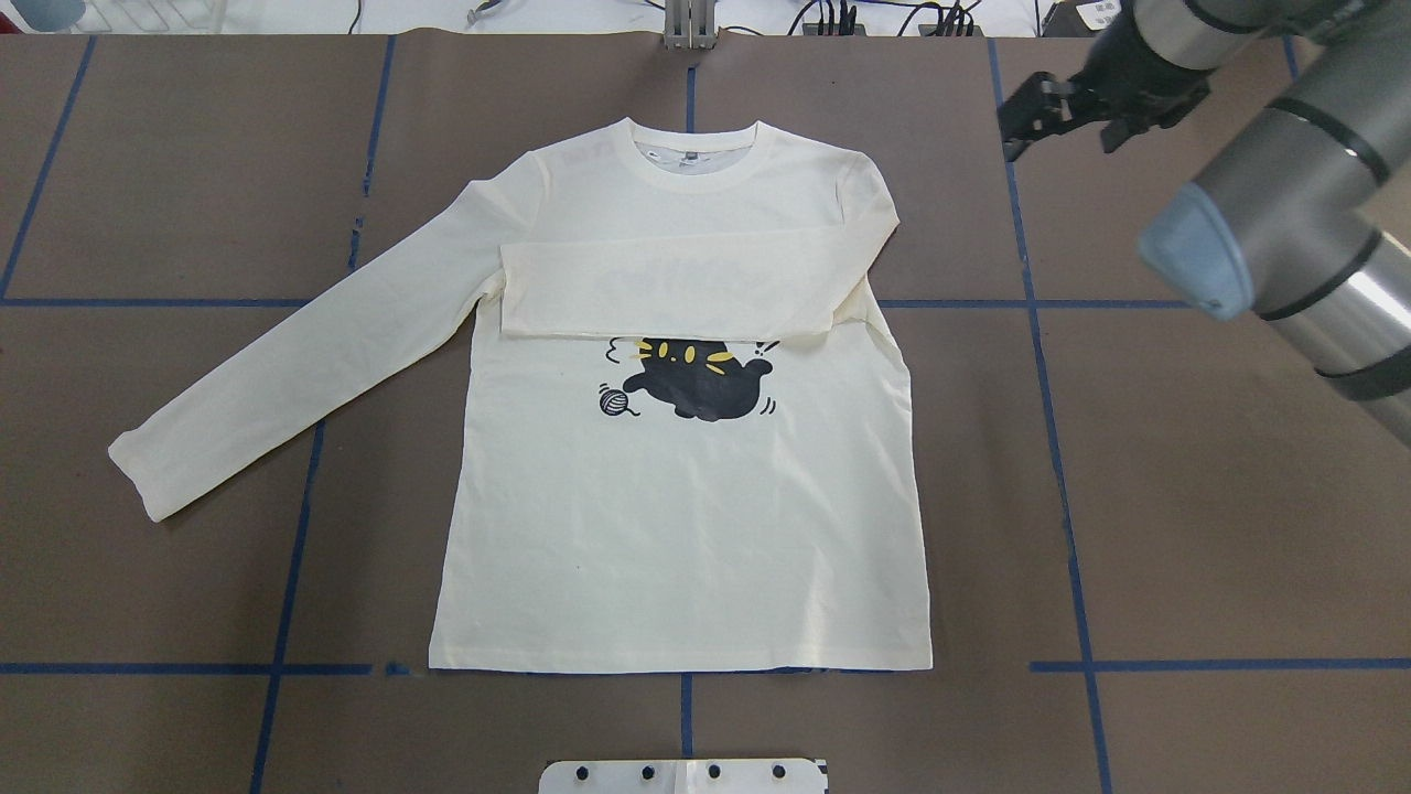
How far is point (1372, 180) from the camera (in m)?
0.417
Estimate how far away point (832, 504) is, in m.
0.810
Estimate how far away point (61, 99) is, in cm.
98.9
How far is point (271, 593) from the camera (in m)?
0.780
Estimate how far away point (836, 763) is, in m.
0.729
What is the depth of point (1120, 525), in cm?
81.2
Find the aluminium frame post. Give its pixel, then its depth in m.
(689, 24), 0.990 m
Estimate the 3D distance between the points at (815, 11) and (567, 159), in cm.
48.3
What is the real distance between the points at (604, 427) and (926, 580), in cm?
37.4
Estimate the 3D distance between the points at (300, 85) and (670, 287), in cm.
57.0
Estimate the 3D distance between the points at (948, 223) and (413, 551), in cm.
71.6
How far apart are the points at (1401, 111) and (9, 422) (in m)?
1.208
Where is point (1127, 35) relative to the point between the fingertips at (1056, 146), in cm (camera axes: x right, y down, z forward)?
-2.4, -2.3, -15.8
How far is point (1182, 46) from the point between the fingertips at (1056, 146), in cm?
19.4
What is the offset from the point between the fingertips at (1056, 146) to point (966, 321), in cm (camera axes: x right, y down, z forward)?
-0.9, 13.4, 21.3
